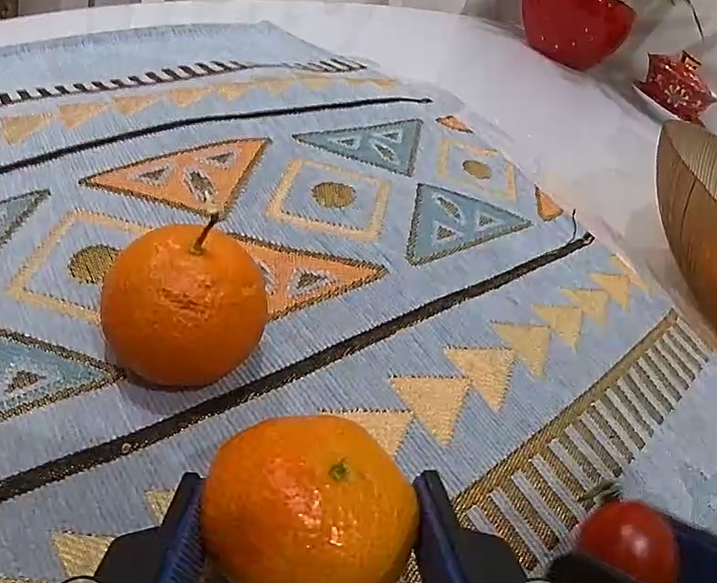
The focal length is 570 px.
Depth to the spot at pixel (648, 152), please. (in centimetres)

Maybe 51.4 centimetres.

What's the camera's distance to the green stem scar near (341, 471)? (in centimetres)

10.2 centimetres, roughly.

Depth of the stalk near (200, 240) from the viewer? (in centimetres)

Maybe 14.4 centimetres.

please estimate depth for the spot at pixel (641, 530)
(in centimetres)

Looks like 11.4 centimetres.

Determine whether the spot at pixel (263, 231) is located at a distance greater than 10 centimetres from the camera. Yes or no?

Yes.

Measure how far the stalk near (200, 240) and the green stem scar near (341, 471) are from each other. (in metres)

About 0.073 metres, straight-line.

